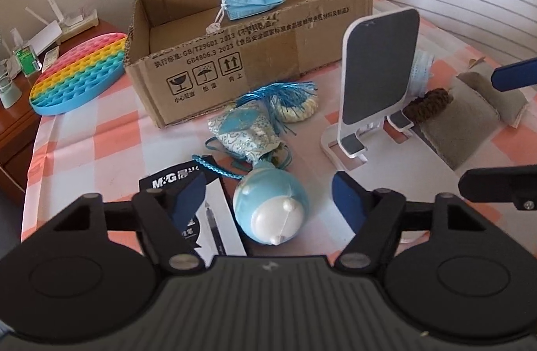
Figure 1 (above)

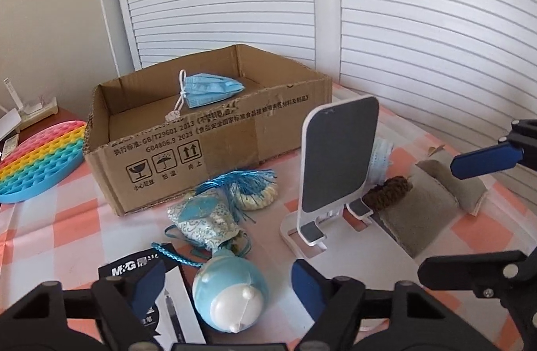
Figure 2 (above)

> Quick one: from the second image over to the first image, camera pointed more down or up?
Down
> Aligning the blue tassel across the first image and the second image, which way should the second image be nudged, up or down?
Up
